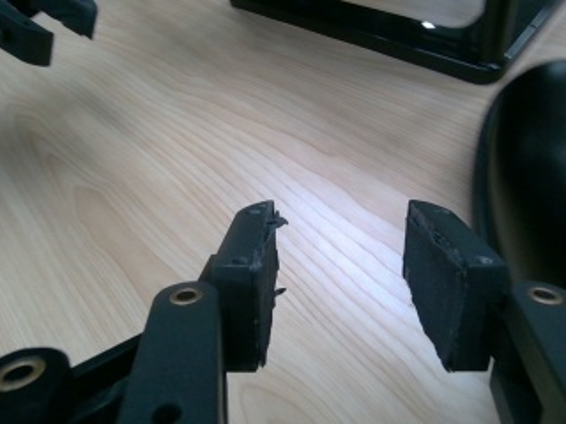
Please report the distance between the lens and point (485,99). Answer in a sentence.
The picture puts point (485,99) at a depth of 226 mm.

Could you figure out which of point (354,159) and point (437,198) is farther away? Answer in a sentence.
Of point (354,159) and point (437,198), the more remote from the camera is point (354,159).

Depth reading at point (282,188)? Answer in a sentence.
Along the camera's viewing axis, point (282,188) is 239 mm out.

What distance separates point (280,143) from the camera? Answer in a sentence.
Looking through the camera, point (280,143) is about 259 mm away.

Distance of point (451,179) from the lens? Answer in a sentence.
The distance from the camera to point (451,179) is 205 mm.

